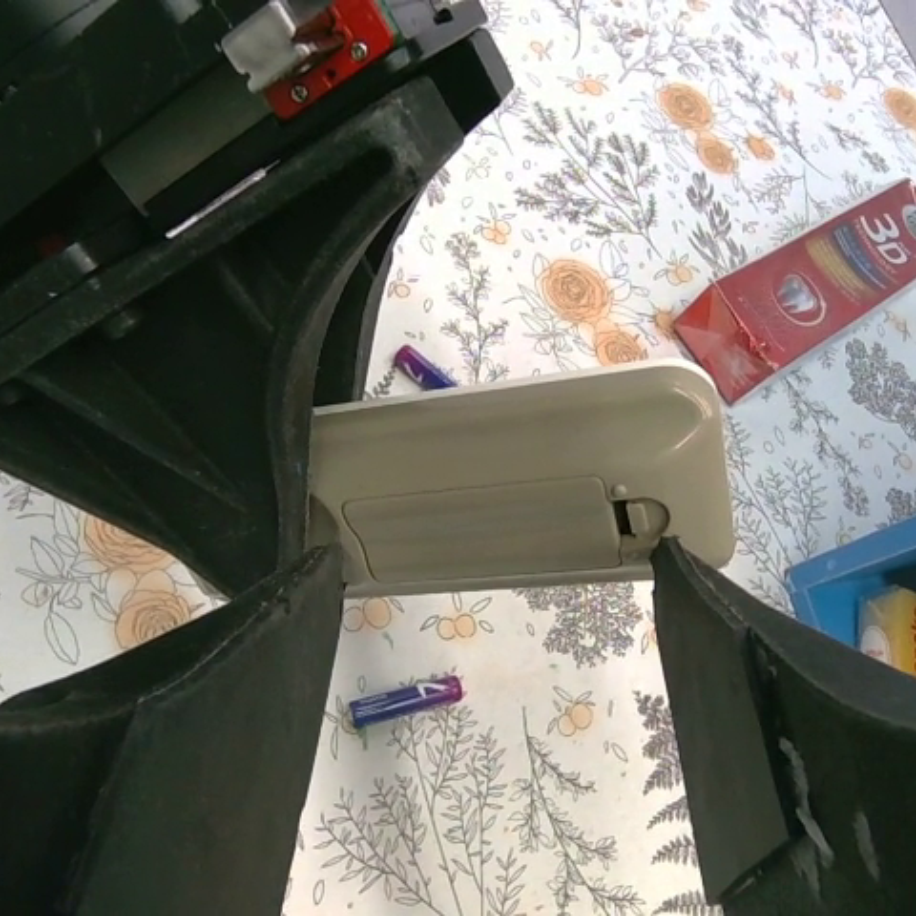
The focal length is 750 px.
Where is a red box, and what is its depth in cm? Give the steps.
Location: (794, 296)
Opposite edges: (788, 240), (845, 326)
Span in pixels = √((845 − 788)² + (326 − 240)²) = 103 px
Physical span ≈ 5.4 cm
Depth = focal length × physical span / span in pixels = 750 × 5.4 / 103 = 39.3 cm
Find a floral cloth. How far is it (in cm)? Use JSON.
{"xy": [670, 138], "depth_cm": 46.3}
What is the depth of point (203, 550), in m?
0.158
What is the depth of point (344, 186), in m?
0.097
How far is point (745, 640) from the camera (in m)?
0.096
